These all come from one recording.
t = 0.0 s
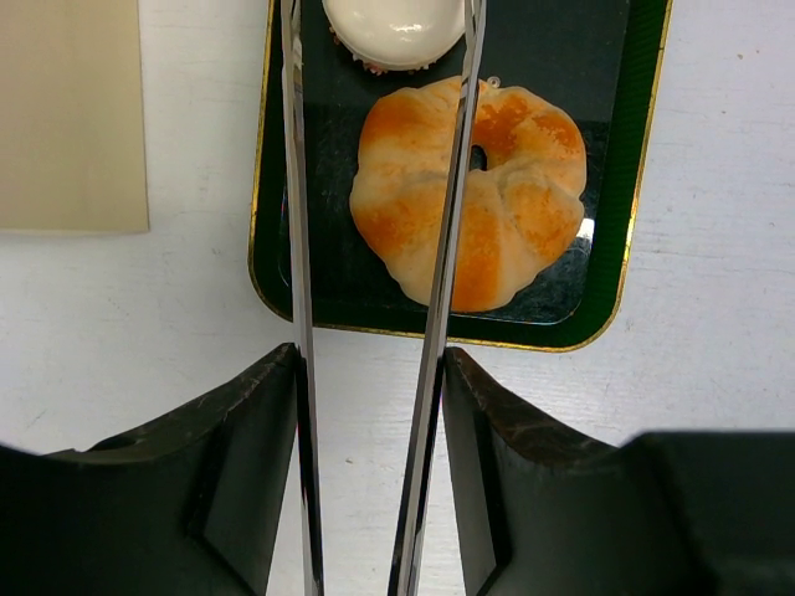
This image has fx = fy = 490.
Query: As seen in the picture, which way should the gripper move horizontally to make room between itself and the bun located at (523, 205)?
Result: Left
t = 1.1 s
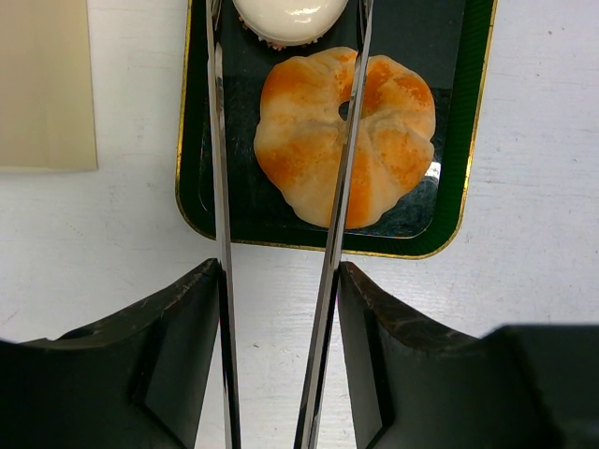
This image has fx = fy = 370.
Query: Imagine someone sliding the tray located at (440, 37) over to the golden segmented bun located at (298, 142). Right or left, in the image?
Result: Left
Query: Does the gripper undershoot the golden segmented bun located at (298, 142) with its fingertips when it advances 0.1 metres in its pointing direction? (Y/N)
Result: N
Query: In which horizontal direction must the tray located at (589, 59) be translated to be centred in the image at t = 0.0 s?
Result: Left
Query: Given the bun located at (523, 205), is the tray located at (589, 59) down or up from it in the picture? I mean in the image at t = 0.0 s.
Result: Up
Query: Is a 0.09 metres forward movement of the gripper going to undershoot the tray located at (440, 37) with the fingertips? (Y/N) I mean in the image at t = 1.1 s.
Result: Y
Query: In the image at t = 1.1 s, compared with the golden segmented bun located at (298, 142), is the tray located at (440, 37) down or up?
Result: Up
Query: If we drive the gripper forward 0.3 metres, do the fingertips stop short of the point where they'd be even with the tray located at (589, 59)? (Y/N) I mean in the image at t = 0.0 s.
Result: N
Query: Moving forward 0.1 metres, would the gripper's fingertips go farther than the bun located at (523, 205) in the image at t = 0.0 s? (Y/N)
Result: Y
